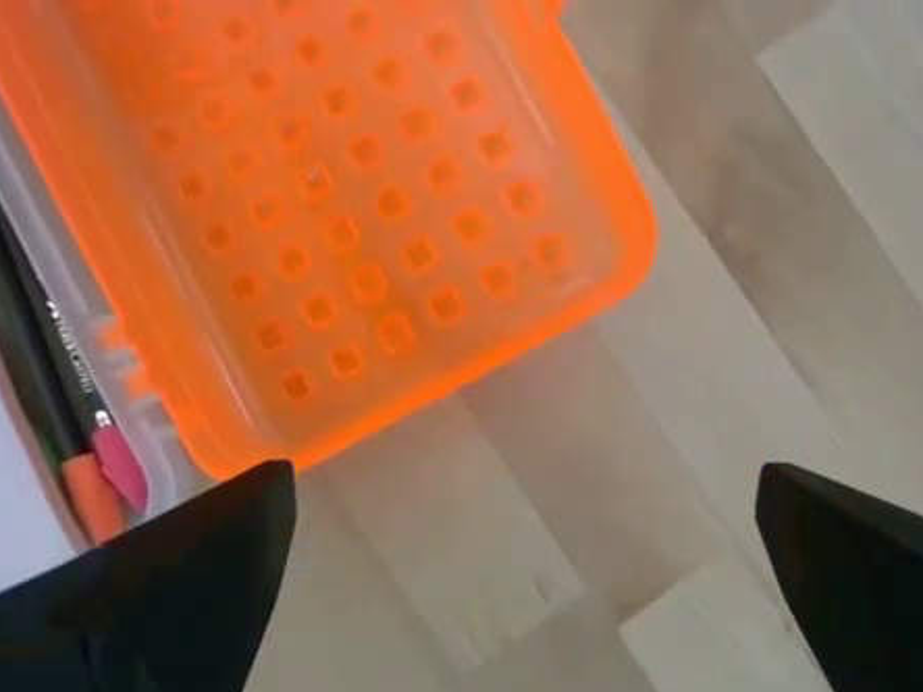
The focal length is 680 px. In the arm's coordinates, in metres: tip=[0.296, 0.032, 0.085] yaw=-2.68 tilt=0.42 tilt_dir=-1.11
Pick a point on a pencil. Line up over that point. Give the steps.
Pencil: at (17, 312)
Spot straight below the gripper: (511, 455)
Offset right in the picture ≈ -0.143 m
Offset up in the picture ≈ 0.041 m
Picture right, in the arm's axes = (cos(yaw), sin(yaw)) = (cos(-2.68), sin(-2.68)) = (-0.895, -0.445)
Picture up, in the arm's axes = (-sin(yaw), cos(yaw)) = (0.445, -0.895)
Move = offset right * picture right + offset up * picture up = -0.143 * (-0.895, -0.445) + 0.041 * (0.445, -0.895) = (0.146, 0.027) m
New position = tip + move = (0.296, 0.032) + (0.146, 0.027) = (0.442, 0.059) m
Length of the move = sqrt(0.146^2 + 0.027^2) = 0.148 m
Already lined up (within 0.02 m)? 0.148 >= 0.02, so no
